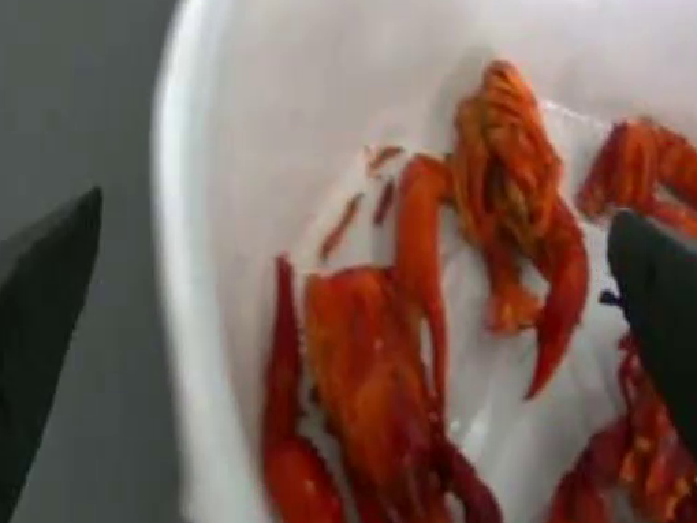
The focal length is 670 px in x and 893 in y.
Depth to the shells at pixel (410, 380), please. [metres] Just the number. 0.167
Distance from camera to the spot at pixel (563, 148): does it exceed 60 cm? No
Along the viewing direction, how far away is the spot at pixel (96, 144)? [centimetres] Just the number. 22.0
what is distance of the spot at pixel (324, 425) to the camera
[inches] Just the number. 6.7
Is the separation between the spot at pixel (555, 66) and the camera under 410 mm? Yes
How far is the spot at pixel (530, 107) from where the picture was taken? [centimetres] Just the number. 20.7
